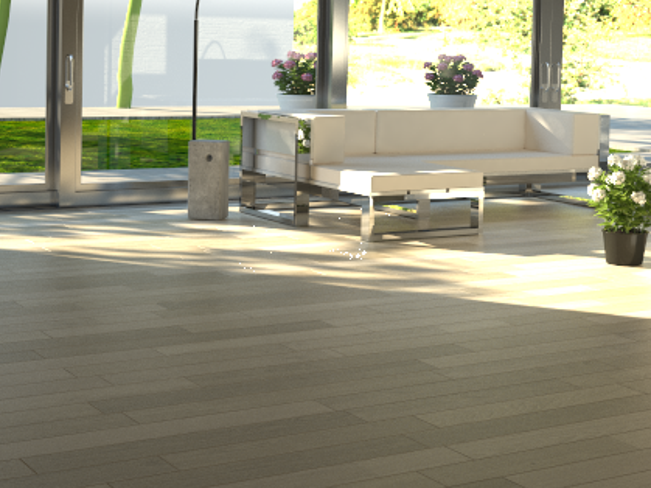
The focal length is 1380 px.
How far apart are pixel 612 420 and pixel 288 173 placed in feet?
14.8

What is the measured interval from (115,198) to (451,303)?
364 centimetres

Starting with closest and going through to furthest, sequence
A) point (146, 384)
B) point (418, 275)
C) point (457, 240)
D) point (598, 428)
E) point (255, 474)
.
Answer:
point (255, 474)
point (598, 428)
point (146, 384)
point (418, 275)
point (457, 240)

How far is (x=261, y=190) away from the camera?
9.49m

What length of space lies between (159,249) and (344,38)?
2.84m

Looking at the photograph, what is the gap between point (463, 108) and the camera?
31.3 feet

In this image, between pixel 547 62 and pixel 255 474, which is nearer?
pixel 255 474

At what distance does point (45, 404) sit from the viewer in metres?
4.31

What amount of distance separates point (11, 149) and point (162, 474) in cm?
546

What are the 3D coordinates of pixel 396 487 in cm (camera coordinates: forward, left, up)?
(355, -18, -61)

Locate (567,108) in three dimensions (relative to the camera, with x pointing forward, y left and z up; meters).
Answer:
(10.64, -1.89, 1.06)

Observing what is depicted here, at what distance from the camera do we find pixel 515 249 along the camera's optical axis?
7.46 m

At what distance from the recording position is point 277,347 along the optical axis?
5089mm

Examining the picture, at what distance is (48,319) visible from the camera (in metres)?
5.54

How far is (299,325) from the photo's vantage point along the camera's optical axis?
5463 mm

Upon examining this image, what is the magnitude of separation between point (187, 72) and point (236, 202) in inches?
36.5

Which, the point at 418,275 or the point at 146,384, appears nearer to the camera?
the point at 146,384

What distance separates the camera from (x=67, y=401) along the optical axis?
4344 mm

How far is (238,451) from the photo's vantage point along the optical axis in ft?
12.6

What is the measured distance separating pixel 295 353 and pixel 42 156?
4317 mm

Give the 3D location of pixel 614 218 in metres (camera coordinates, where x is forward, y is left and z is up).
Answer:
(6.95, -1.47, 0.13)

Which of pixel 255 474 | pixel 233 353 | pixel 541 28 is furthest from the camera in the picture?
pixel 541 28

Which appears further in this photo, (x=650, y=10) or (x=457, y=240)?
(x=650, y=10)
